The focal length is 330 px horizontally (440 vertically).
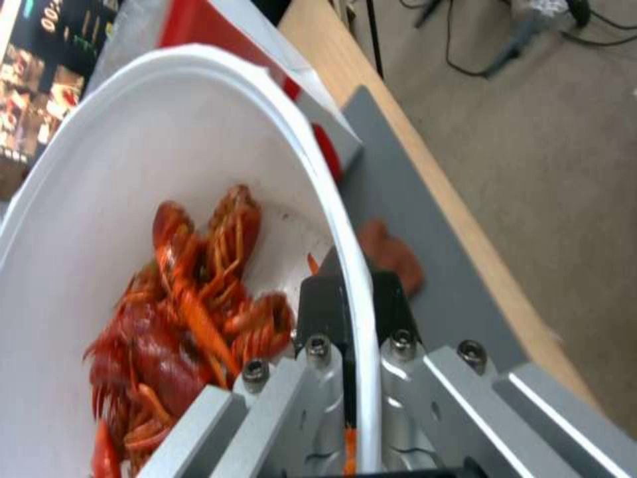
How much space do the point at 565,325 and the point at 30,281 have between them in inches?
44.00

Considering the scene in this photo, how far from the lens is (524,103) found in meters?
1.066

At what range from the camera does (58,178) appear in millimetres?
193

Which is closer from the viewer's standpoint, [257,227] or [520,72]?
[257,227]

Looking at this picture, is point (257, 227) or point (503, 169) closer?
point (257, 227)

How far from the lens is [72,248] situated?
209 millimetres

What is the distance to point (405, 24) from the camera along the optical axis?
1460mm

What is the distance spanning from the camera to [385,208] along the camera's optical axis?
1.385 ft

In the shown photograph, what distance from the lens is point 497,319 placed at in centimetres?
30.5

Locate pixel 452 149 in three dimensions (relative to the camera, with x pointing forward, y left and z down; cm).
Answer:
(119.8, -49.4, -25.7)

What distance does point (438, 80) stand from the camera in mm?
1294

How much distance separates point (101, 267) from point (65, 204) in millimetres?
38

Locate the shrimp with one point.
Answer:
[186,312]

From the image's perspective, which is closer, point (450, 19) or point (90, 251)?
point (90, 251)

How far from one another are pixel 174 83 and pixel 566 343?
1.073m

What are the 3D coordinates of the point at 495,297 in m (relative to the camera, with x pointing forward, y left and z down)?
(0.307, -0.168, 0.040)

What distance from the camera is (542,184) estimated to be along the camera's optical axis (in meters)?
0.988

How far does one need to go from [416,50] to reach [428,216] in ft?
3.987
